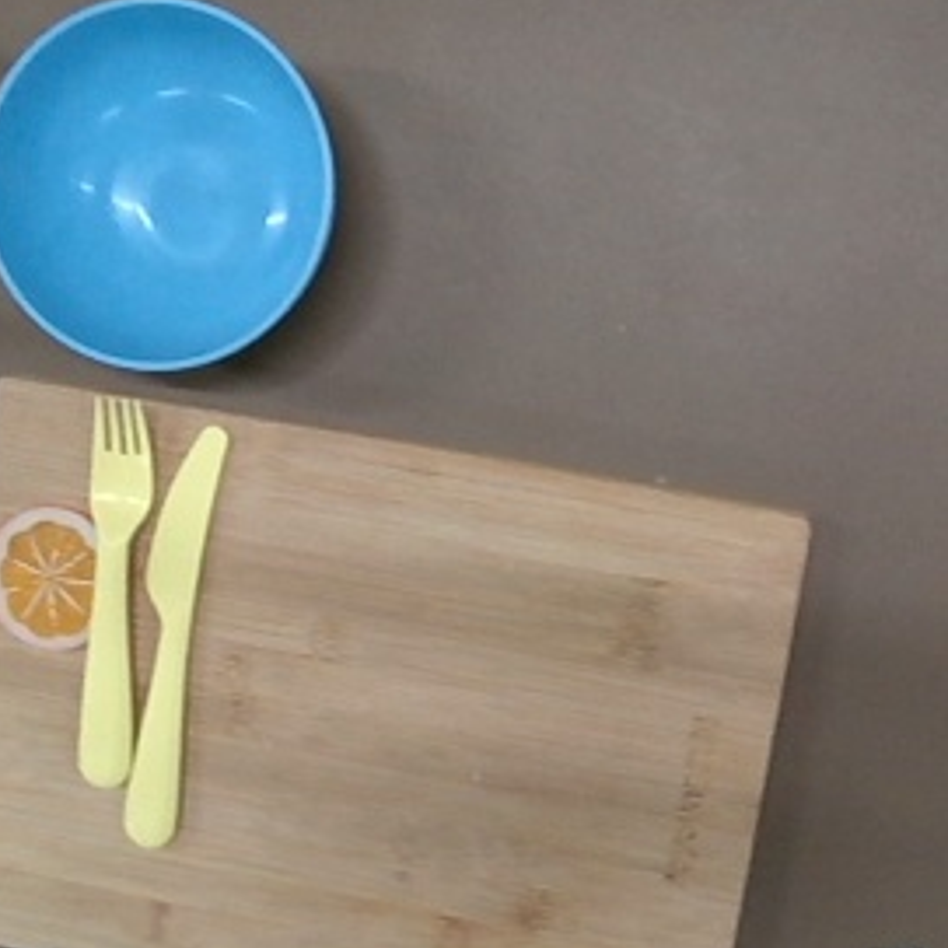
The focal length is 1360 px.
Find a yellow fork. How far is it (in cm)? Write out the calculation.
Location: (117, 421)
Edge pixels: (107, 785), (125, 401)
Apparent size = √((125 − 107)² + (785 − 401)²) = 384 px
Actual size ≈ 15.8 cm
Distance = focal length × actual size / apparent size = 1360 × 15.8 / 384 = 56.0 cm
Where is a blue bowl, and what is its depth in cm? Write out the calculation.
Location: (159, 155)
Edge pixels: (26, 54), (285, 313)
Apparent size = √((285 − 26)² + (313 − 54)²) = 366 px
Actual size ≈ 13.4 cm
Distance = focal length × actual size / apparent size = 1360 × 13.4 / 366 = 49.8 cm
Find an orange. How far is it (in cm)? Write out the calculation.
Location: (40, 561)
Edge pixels: (34, 644), (43, 508)
Apparent size = √((43 − 34)² + (644 − 508)²) = 136 px
Actual size ≈ 5.6 cm
Distance = focal length × actual size / apparent size = 1360 × 5.6 / 136 = 56.0 cm
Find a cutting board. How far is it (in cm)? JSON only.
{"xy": [491, 680], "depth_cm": 53.8}
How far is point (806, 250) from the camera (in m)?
0.528
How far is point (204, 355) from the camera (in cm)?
50.7
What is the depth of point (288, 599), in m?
0.544
